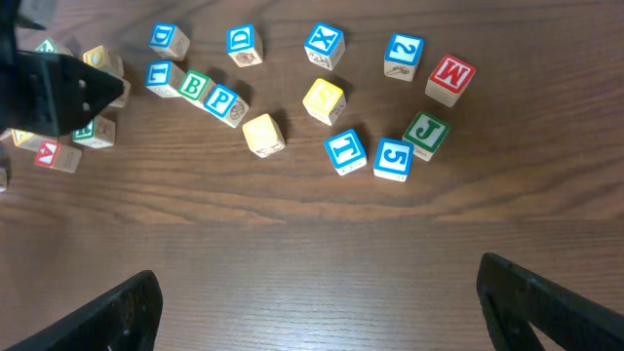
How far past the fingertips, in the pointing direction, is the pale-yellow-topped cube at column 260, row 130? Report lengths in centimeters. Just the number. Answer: 22.9
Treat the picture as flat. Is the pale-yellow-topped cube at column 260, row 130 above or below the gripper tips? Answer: above
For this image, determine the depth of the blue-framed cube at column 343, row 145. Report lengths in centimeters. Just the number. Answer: 28.9
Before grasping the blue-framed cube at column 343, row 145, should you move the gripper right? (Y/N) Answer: Y
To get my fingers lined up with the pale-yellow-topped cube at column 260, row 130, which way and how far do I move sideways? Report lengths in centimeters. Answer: 4.9 left
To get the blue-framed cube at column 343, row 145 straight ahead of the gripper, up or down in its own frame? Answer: down
